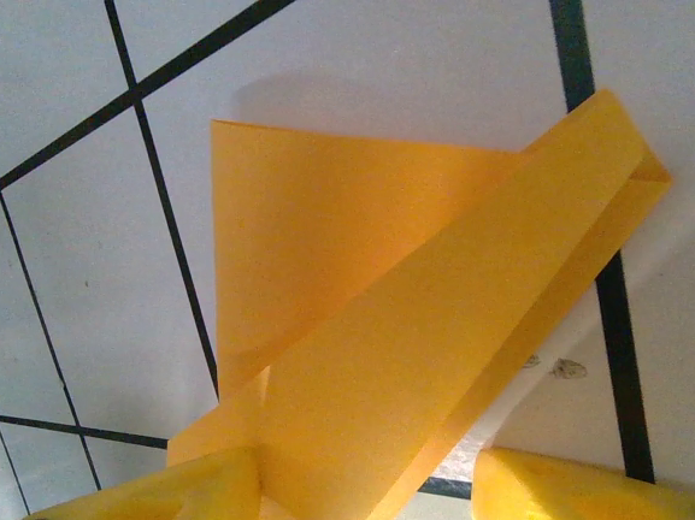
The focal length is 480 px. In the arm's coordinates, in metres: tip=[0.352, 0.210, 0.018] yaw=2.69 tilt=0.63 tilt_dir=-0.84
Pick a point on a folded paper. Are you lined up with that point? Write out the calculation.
Folded paper: at (396, 361)
Where the gripper would land if lowered straight down: (370, 469)
Error right in the image: about 0.009 m
Error up in the image: about 0.025 m
Image right, in the arm's axes = (cos(yaw), sin(yaw)) = (cos(2.69), sin(2.69)) = (-0.900, 0.436)
Image up, in the arm's axes = (-sin(yaw), cos(yaw)) = (-0.436, -0.900)
Move = error right * image right + error up * image up = 0.009 * (-0.900, 0.436) + 0.025 * (-0.436, -0.900) = (-0.019, -0.019) m
Goal = tip + move = (0.352, 0.210) + (-0.019, -0.019) = (0.333, 0.191) m
Length of the move = sqrt((-0.019)^2 + (-0.019)^2) = 0.027 m
Lined up (within 0.02 m)? 0.027 >= 0.02, so no
